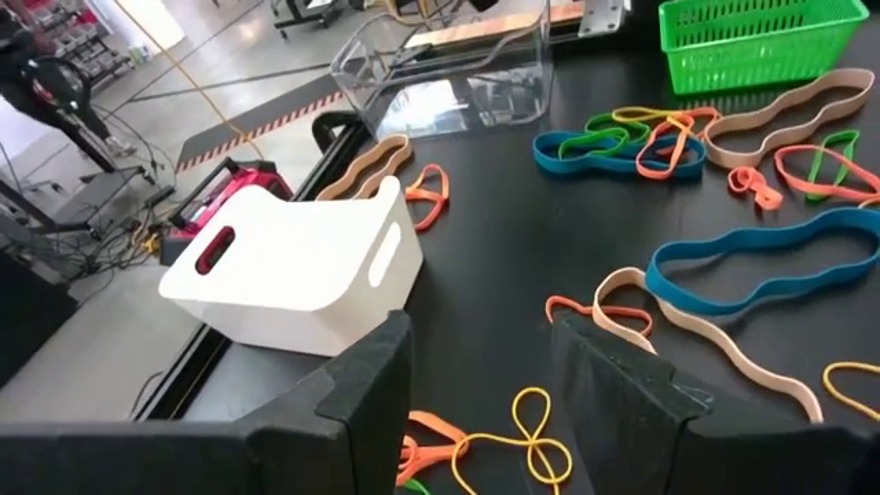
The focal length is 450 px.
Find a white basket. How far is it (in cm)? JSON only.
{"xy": [312, 274], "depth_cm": 43.8}
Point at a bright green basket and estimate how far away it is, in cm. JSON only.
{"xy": [737, 43], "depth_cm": 39.3}
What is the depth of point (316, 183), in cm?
54.0
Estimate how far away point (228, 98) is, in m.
3.63
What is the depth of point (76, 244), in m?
2.61
